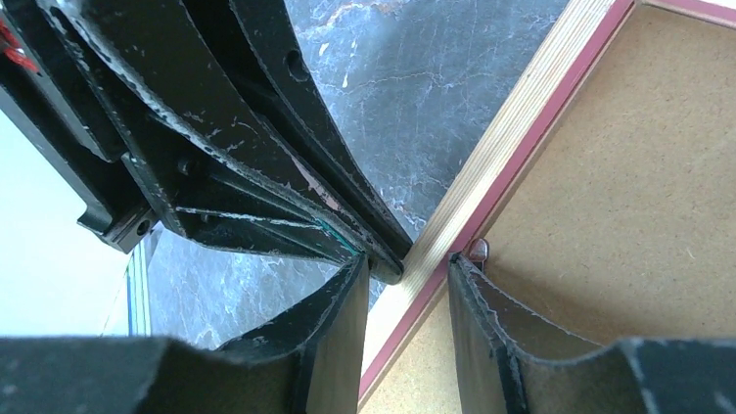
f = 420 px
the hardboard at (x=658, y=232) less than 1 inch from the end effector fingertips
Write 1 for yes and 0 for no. 0
